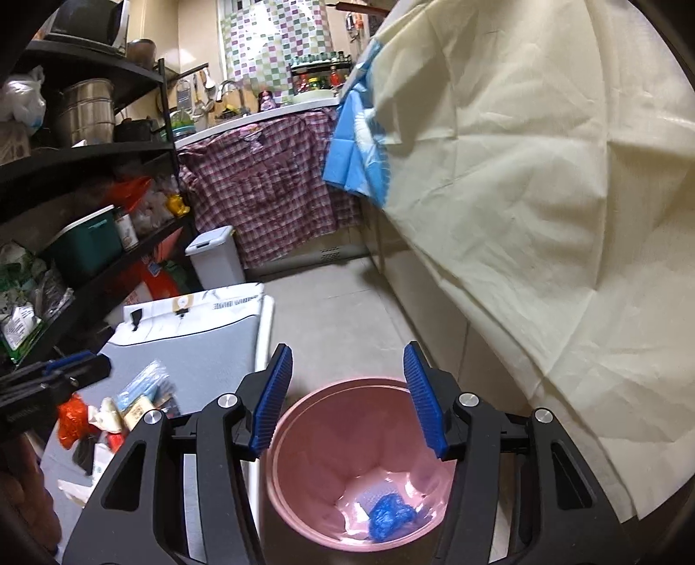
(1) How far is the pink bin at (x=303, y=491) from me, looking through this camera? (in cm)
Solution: 31.4
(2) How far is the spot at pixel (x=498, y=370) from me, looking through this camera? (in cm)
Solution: 31.5
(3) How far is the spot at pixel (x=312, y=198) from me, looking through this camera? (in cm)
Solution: 119.6
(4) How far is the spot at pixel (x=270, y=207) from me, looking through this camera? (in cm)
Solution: 118.4
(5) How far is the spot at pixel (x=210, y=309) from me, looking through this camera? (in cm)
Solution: 53.0
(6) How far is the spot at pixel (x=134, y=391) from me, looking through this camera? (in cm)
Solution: 29.7
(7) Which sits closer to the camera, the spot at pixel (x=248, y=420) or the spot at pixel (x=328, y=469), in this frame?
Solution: spot at pixel (x=248, y=420)
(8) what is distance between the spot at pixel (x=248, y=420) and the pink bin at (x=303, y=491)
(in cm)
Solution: 36.3
